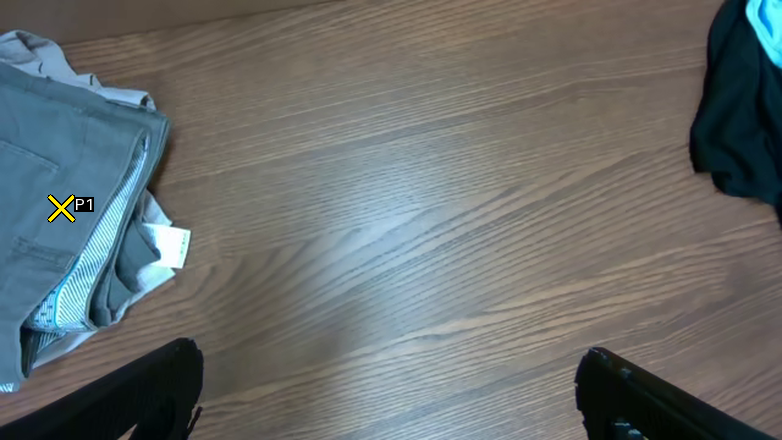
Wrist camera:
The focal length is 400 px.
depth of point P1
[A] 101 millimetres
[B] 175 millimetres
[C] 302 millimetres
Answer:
[C] 302 millimetres
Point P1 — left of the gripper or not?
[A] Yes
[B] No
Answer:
[A] Yes
